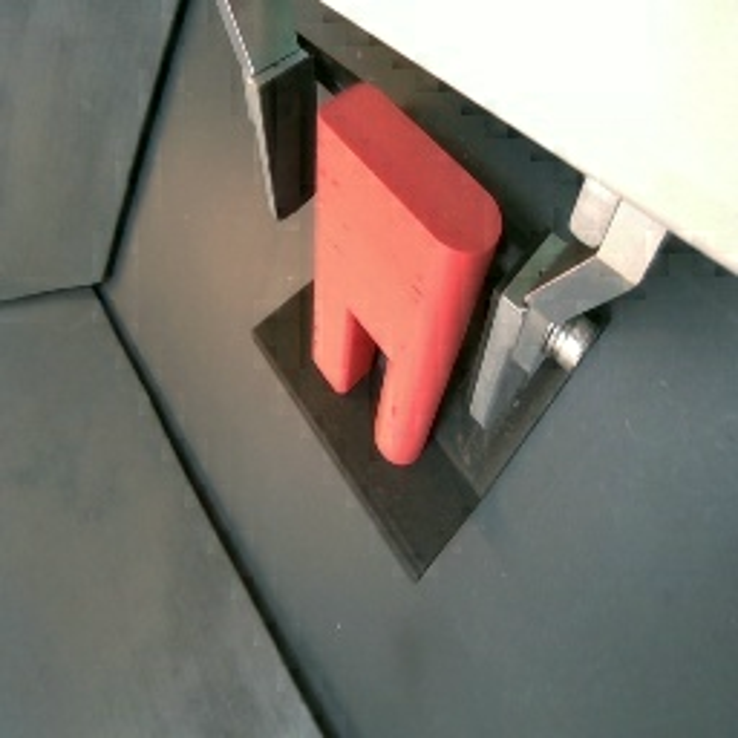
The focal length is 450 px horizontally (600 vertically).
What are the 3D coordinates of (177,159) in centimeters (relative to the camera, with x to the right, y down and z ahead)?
(-12.6, -10.8, 30.7)

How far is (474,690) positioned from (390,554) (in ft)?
0.201

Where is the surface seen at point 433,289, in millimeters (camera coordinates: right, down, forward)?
(21, -17, 128)

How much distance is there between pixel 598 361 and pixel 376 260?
97 millimetres

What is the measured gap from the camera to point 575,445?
18.2cm

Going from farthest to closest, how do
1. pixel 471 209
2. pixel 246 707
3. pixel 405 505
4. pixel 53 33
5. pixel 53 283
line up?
pixel 53 283 > pixel 53 33 > pixel 246 707 > pixel 405 505 > pixel 471 209

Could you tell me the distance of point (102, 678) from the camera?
268 millimetres

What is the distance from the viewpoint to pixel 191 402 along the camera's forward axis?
317 mm

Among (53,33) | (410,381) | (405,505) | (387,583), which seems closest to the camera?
(410,381)

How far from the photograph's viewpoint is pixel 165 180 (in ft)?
1.037

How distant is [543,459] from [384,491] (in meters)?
0.068

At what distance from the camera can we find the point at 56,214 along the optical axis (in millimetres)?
337

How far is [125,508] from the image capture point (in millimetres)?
305

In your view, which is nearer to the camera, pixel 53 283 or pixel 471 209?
pixel 471 209

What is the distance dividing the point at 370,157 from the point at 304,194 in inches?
1.53

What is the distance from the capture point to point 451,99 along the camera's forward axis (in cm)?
20.0

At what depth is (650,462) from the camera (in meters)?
0.168

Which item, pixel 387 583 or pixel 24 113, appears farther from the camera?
pixel 24 113

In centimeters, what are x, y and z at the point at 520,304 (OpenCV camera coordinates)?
(3.8, -1.2, 10.6)

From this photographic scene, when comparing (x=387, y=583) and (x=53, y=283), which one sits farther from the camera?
(x=53, y=283)

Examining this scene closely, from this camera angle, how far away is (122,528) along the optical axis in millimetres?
300

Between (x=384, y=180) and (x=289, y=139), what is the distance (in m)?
0.041

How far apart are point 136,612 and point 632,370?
292 millimetres
